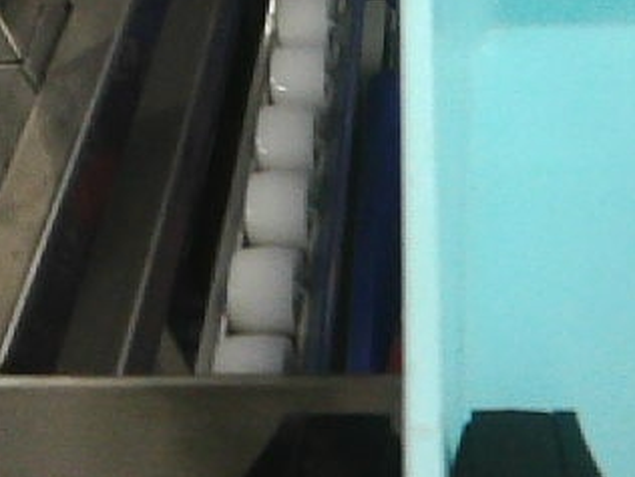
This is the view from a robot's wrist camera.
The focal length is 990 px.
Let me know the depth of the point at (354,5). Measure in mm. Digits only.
466
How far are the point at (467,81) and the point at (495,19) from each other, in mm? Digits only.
23
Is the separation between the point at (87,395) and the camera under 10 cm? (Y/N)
N
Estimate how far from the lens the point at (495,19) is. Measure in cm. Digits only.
22
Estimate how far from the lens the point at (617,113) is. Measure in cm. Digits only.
21
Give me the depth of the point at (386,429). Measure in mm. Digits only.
104
